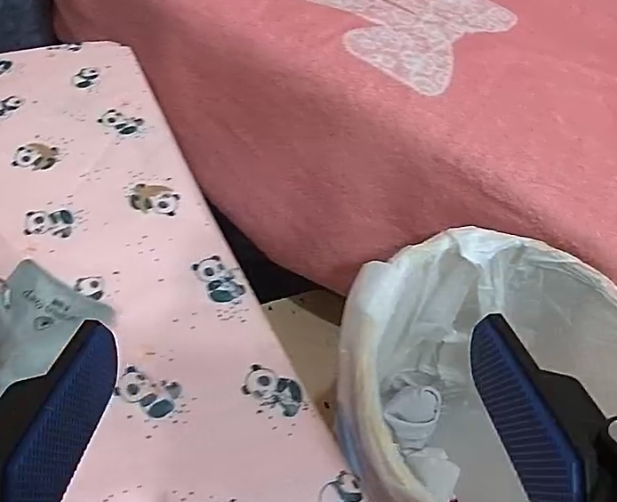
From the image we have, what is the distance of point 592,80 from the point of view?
1.744 feet

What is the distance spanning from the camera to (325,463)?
0.279 meters

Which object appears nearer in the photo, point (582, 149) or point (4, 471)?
point (4, 471)

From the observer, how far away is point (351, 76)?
440 millimetres

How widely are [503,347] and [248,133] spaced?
44.8 centimetres

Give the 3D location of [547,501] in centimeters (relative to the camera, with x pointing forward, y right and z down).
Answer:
(8.1, 4.1, 4.4)

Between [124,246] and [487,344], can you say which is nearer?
[487,344]

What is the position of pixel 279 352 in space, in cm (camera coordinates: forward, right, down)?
(31.7, -1.7, 5.9)

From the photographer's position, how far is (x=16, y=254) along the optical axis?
12.30 inches

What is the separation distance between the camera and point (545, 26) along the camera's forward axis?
0.592m

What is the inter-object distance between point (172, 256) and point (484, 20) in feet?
1.468

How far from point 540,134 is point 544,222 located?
0.093 m

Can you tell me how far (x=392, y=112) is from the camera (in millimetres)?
429

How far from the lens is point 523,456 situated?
0.303ft

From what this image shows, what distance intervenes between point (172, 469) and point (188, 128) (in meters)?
0.400

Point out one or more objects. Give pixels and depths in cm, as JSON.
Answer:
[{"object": "panda cloth", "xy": [141, 271], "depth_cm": 32.8}]

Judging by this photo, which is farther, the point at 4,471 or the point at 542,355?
the point at 542,355

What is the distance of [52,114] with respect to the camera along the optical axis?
0.394 meters
